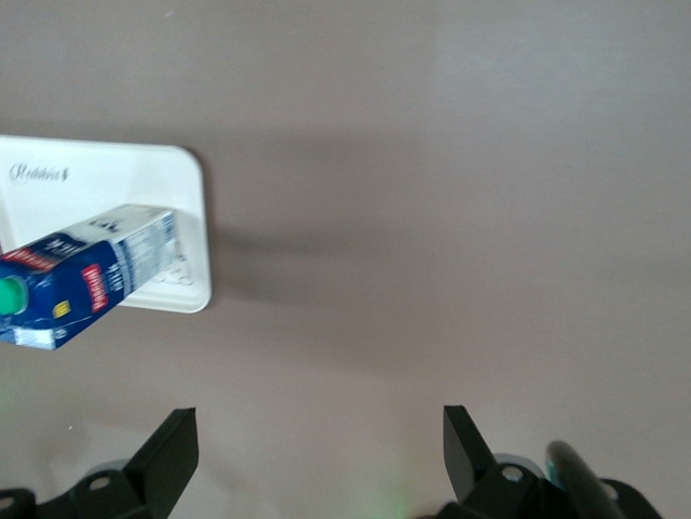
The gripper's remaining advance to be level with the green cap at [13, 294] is 20 cm.
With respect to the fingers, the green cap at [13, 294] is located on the left.
